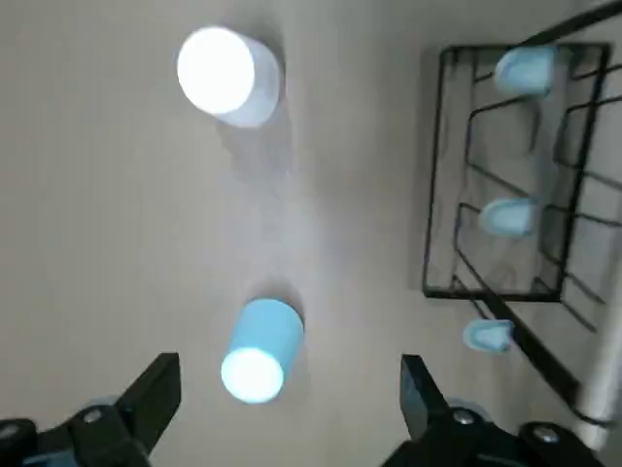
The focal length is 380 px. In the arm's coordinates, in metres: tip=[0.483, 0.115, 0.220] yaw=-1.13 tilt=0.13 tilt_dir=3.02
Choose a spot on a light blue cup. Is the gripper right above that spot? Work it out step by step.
Light blue cup: at (260, 351)
Going straight down, the gripper lands at: (324, 236)
Offset right in the picture ≈ -0.050 m
Offset up in the picture ≈ -0.083 m
Picture right, in the arm's axes = (cos(yaw), sin(yaw)) = (cos(-1.13), sin(-1.13)) = (0.427, -0.904)
Picture up, in the arm's axes = (-sin(yaw), cos(yaw)) = (0.904, 0.427)
Move = offset right × picture right + offset up × picture up = -0.050 × (0.427, -0.904) + (-0.083) × (0.904, 0.427) = (-0.096, 0.010) m
Target = tip + move = (0.483, 0.115) + (-0.096, 0.010) = (0.387, 0.125) m
Length of the move = √((-0.096)² + 0.010²) = 0.097 m
Lined up (within 0.02 m)? 0.097 ≥ 0.02, so no
